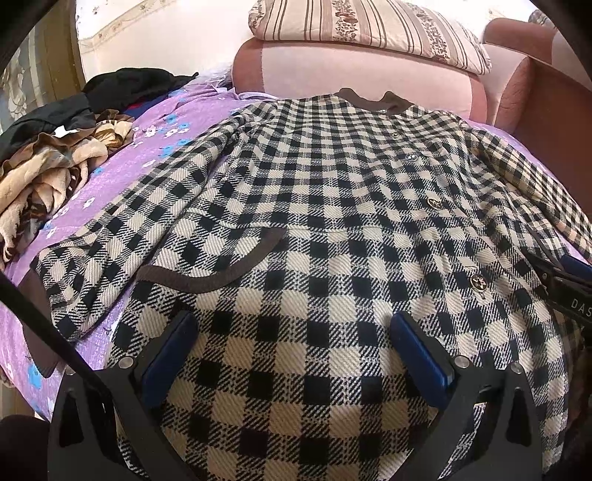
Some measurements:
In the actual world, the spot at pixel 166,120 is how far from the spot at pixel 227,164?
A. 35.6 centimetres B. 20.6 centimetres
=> A. 35.6 centimetres
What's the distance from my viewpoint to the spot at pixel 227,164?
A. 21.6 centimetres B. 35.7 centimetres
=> A. 21.6 centimetres
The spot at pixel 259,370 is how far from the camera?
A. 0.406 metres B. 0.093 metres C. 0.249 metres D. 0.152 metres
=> B. 0.093 metres
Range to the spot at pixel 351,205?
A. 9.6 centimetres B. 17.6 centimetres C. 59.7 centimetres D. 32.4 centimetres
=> B. 17.6 centimetres
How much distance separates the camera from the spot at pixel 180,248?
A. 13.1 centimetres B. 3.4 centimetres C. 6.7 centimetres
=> A. 13.1 centimetres
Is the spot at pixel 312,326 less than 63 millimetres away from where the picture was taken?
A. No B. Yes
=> A. No
